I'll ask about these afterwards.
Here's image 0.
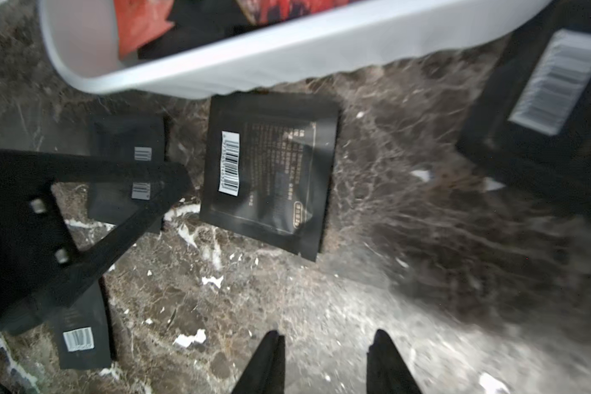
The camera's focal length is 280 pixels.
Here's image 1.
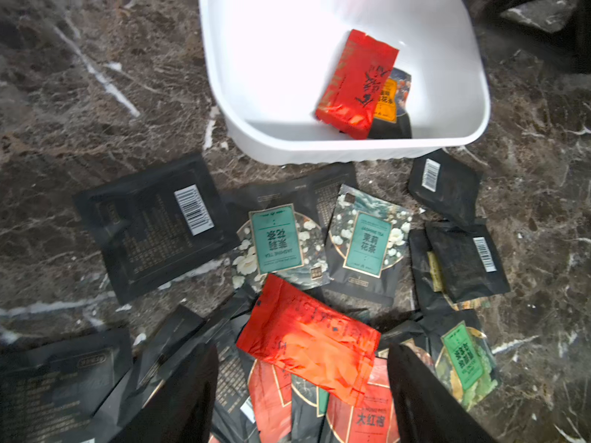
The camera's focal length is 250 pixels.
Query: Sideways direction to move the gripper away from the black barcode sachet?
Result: right
